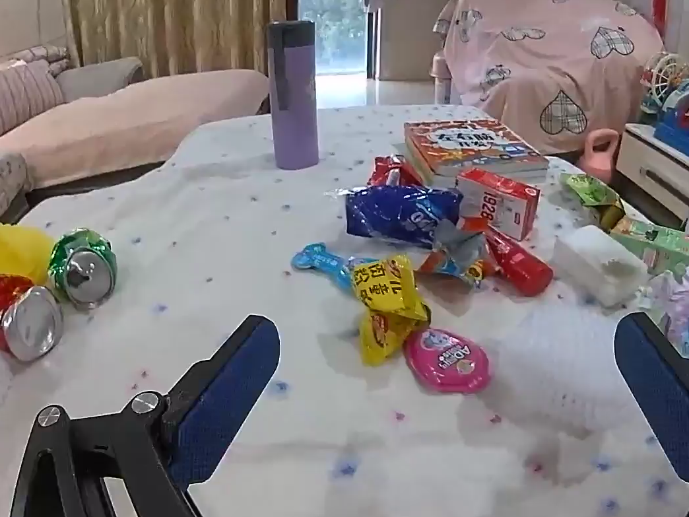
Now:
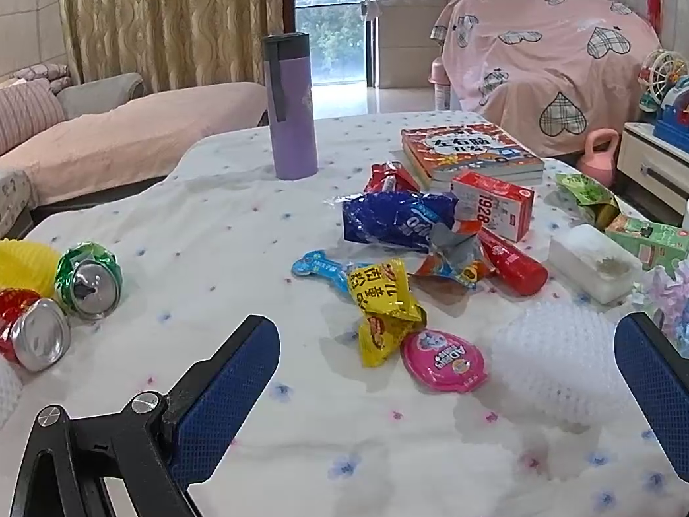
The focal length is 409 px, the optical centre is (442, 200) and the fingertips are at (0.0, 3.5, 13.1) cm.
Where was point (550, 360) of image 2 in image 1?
[555, 363]
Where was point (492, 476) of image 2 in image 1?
[496, 480]
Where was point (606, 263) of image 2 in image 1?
[611, 266]
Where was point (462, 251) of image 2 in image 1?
[468, 249]
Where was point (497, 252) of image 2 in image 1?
[503, 251]
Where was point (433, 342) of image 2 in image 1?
[437, 341]
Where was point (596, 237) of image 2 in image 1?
[602, 239]
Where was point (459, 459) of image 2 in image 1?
[463, 463]
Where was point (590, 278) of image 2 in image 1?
[596, 280]
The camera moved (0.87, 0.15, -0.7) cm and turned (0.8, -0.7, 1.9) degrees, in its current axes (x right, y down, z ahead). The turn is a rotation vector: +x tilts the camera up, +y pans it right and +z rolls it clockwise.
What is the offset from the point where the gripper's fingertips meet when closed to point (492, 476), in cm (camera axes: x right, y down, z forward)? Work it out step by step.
Same point in image 1: (496, 480)
Lens distortion: too large to triangulate
Depth ≈ 18.0 cm
Right of the camera ≈ 2.7 cm
Down from the camera ≈ 14.7 cm
Offset = (right, down, depth) - fingertips = (2.7, 14.7, 18.0) - (0.0, 3.5, 13.1) = (2.7, 11.2, 4.9) cm
Would closing now pinch that exact spot? no
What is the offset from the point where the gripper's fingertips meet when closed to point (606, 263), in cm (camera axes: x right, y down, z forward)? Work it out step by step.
Same point in image 1: (611, 266)
Lens distortion: too large to triangulate
Depth ≈ 31.8 cm
Right of the camera ≈ 13.6 cm
Down from the camera ≈ 5.3 cm
Offset = (right, down, depth) - fingertips = (13.6, 5.3, 31.8) - (0.0, 3.5, 13.1) = (13.6, 1.8, 18.7) cm
Would closing now pinch that exact spot? no
